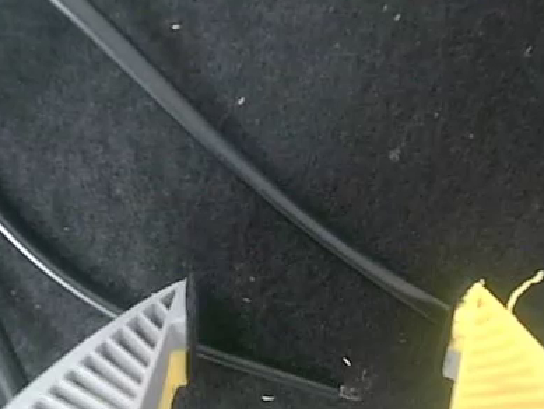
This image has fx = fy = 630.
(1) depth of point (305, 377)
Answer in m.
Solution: Around 0.13m
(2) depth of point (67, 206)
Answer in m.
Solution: Around 0.12m
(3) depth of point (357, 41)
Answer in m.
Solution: Around 0.12m
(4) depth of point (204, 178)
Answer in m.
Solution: Around 0.12m
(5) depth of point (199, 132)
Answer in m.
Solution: Around 0.12m
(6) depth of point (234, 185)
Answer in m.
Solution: Around 0.12m
